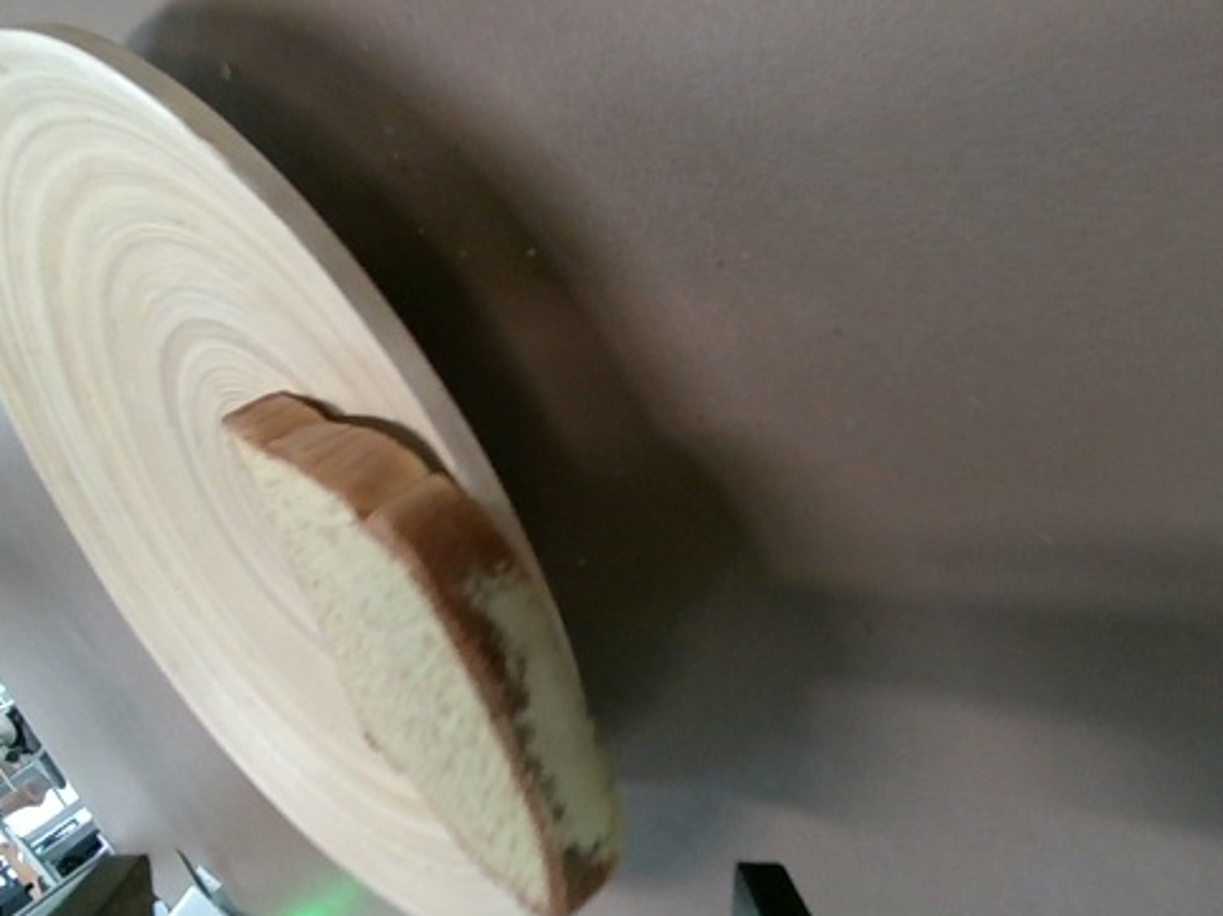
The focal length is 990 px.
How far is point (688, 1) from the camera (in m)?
0.15
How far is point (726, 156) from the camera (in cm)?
15.8
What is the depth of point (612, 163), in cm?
17.5
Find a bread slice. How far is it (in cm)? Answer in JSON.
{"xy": [440, 628], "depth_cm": 17.4}
